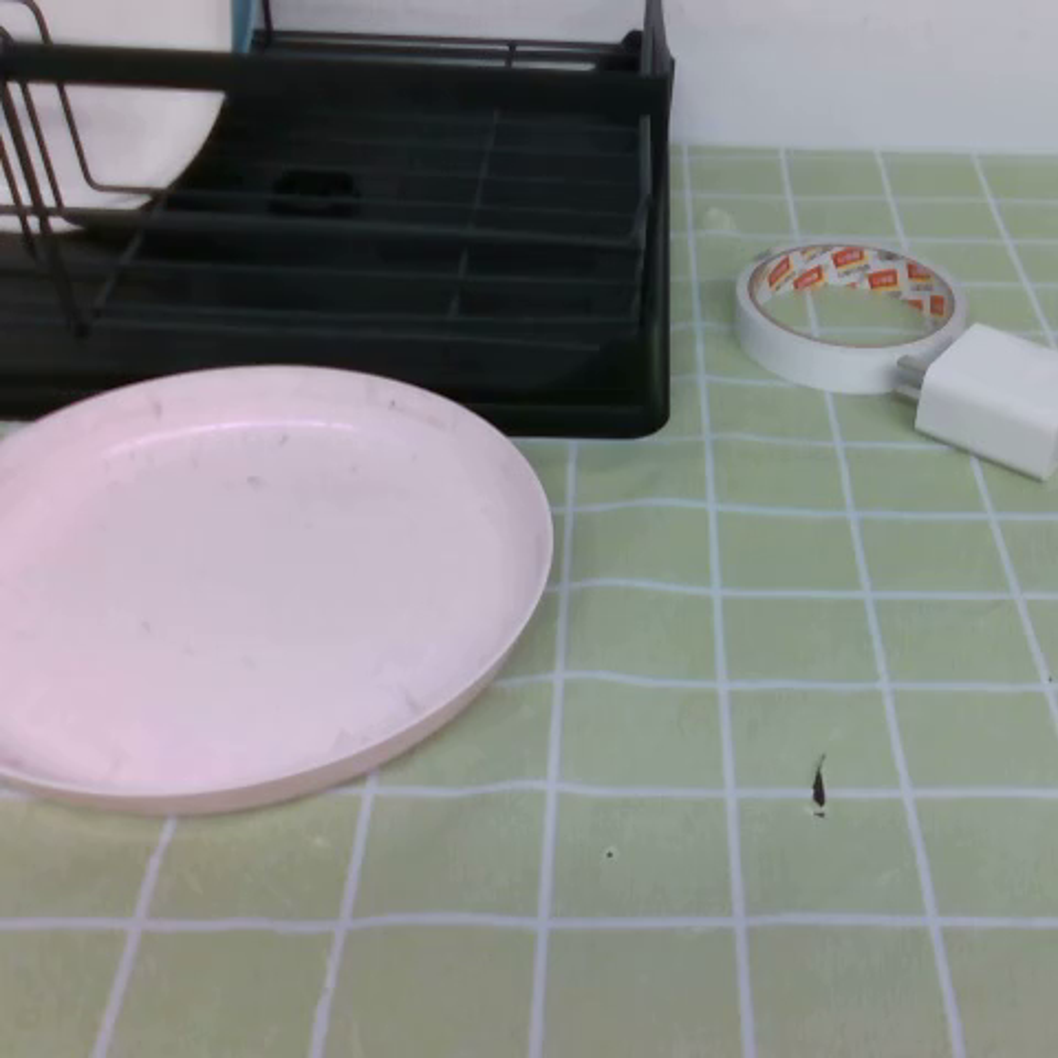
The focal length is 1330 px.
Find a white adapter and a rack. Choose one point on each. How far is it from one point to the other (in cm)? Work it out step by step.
White adapter: at (1008, 400), depth ~ 45.9 cm
Rack: at (441, 245), depth ~ 50.9 cm
Difference in the image plane ~ 21.4 cm
Depth difference = 50.9 - 45.9 = 5.0 cm
Distance = sqrt(difference in the image plane**2 + depth difference**2) = sqrt(21.4**2 + 5.0**2) = 22.0 cm
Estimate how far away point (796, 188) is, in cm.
63.0
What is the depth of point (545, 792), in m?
0.352
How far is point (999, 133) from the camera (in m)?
0.670
